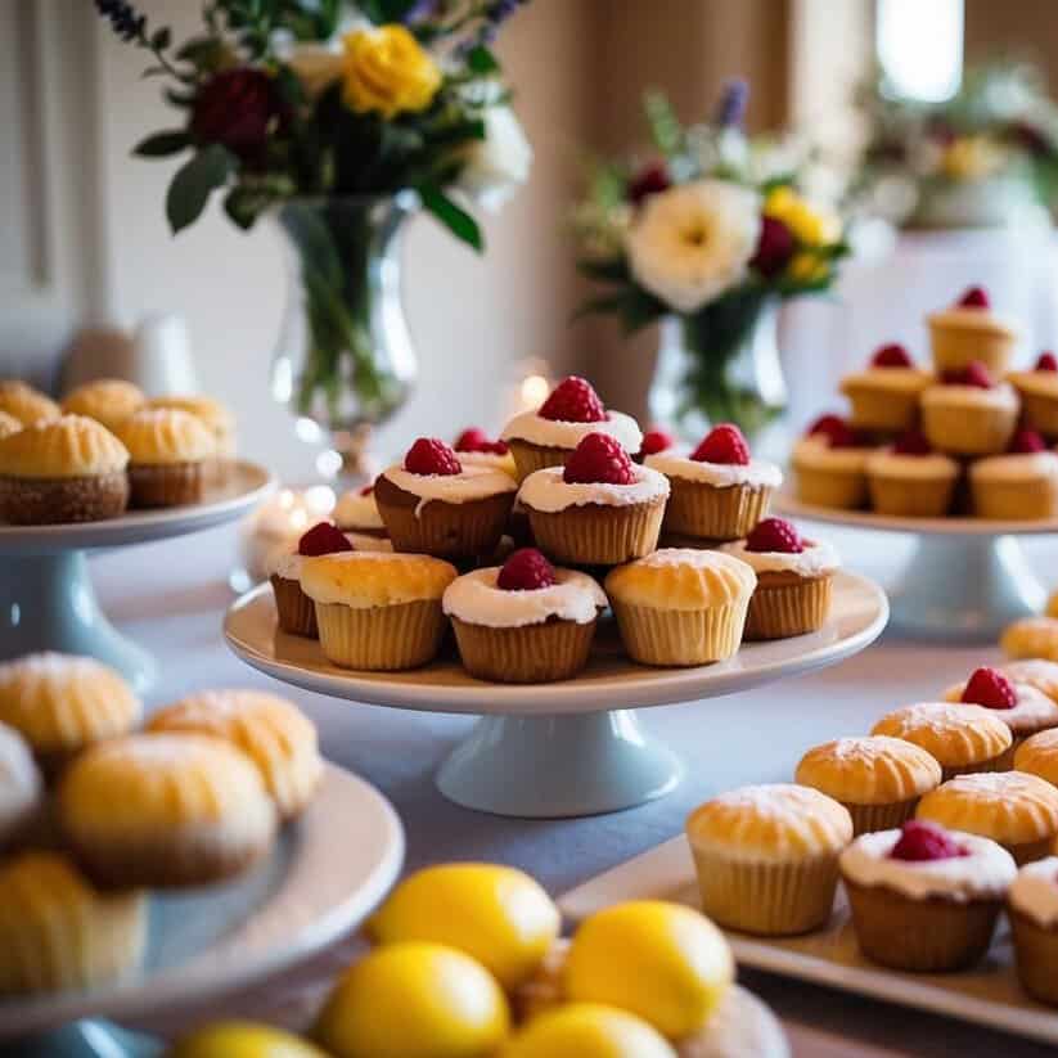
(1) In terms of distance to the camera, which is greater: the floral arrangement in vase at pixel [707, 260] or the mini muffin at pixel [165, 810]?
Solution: It would be the floral arrangement in vase.
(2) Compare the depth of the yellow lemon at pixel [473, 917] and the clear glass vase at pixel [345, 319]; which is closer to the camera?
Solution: The yellow lemon, I think.
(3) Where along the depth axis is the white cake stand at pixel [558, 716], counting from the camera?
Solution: Roughly 115.5 centimeters.
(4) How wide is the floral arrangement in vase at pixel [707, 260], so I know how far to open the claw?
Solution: Best guess: 23.6 centimeters.
